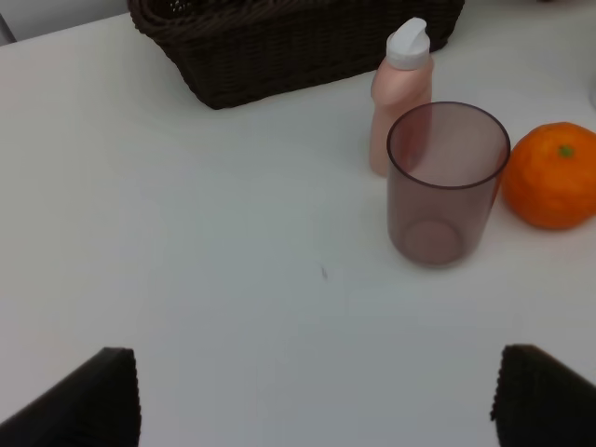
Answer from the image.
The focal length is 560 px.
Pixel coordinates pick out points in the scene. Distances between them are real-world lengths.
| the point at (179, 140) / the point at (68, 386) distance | 41.1 centimetres |
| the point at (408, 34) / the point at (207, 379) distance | 25.7 centimetres |
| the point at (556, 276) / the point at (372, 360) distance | 14.2 centimetres |
